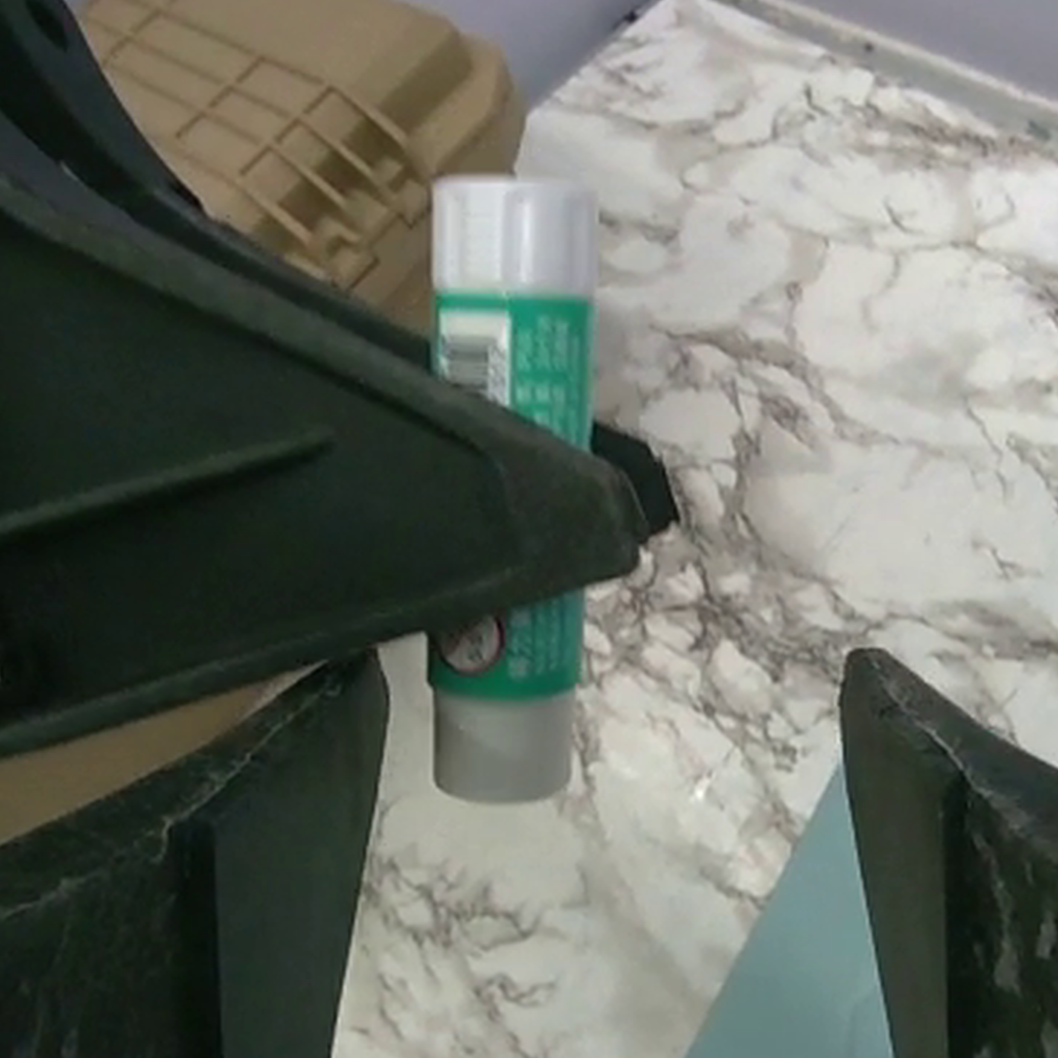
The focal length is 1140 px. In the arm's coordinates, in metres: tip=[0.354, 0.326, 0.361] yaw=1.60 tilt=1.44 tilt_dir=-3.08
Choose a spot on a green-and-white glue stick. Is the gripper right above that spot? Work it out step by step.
Green-and-white glue stick: pixel (513, 242)
Where the gripper would land: (609, 677)
Offset right in the image ≈ 0.002 m
Offset up in the image ≈ 0.032 m
Image right, in the arm's axes = (cos(yaw), sin(yaw)) = (cos(1.60), sin(1.60)) = (-0.029, 1.000)
Image up, in the arm's axes = (-sin(yaw), cos(yaw)) = (-1.000, -0.029)
Move = offset right · image right + offset up · image up = 0.002 · (-0.029, 1.000) + 0.032 · (-1.000, -0.029) = (-0.032, 0.001) m
Target = tip + move = (0.354, 0.326) + (-0.032, 0.001) = (0.322, 0.327) m
Length of the move = √((-0.032)² + 0.001²) = 0.032 m
Lined up (within 0.02 m)? 0.032 ≥ 0.02, so no
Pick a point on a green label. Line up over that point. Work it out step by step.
Green label: pixel (518, 353)
Where the gripper would land: (609, 677)
Offset right in the image ≈ 0.001 m
Offset up in the image ≈ 0.022 m
Image right, in the arm's axes = (cos(yaw), sin(yaw)) = (cos(1.60), sin(1.60)) = (-0.029, 1.000)
Image up, in the arm's axes = (-sin(yaw), cos(yaw)) = (-1.000, -0.029)
Move = offset right · image right + offset up · image up = 0.001 · (-0.029, 1.000) + 0.022 · (-1.000, -0.029) = (-0.022, 0.000) m
Target = tip + move = (0.354, 0.326) + (-0.022, 0.000) = (0.332, 0.326) m
Length of the move = √((-0.022)² + 0.000²) = 0.022 m
Lined up already (within 0.02 m)? 0.022 ≥ 0.02, so no
